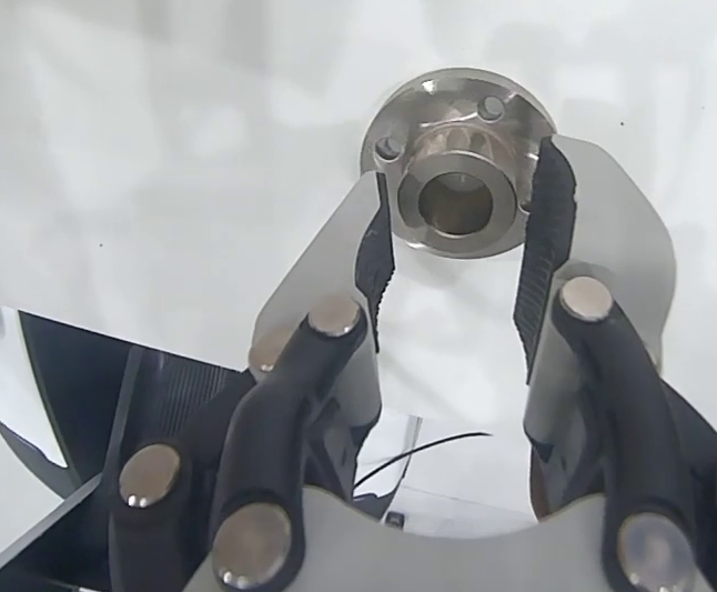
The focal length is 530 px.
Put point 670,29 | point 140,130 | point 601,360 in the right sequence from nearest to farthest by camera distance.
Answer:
point 601,360, point 670,29, point 140,130

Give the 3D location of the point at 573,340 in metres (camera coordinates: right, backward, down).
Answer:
(0.032, -0.080, 0.008)

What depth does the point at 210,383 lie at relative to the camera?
75.2cm

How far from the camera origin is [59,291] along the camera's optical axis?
0.220 meters

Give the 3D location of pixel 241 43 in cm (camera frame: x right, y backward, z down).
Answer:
(-3.3, -13.9, -6.6)

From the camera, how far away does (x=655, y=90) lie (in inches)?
4.60

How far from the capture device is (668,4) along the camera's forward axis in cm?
10.4

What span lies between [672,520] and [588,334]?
2.7cm

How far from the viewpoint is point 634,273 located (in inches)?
3.50

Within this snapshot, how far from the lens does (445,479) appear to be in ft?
3.897

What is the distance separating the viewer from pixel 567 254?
0.089 metres

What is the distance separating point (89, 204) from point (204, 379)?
59.0 cm

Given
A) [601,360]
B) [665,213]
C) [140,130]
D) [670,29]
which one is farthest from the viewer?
[140,130]

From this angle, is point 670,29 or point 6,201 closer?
point 670,29

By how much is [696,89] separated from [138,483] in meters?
0.138

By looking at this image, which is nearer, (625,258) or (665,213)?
(625,258)

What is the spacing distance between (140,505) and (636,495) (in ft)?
0.206

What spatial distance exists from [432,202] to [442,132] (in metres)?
0.018

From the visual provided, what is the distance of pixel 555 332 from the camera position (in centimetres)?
8.2

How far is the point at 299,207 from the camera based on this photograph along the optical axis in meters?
0.168

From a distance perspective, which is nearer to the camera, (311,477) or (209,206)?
(311,477)

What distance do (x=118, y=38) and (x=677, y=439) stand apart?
6.36 inches

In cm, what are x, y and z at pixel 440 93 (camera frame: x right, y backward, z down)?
(1.9, -12.9, -5.1)
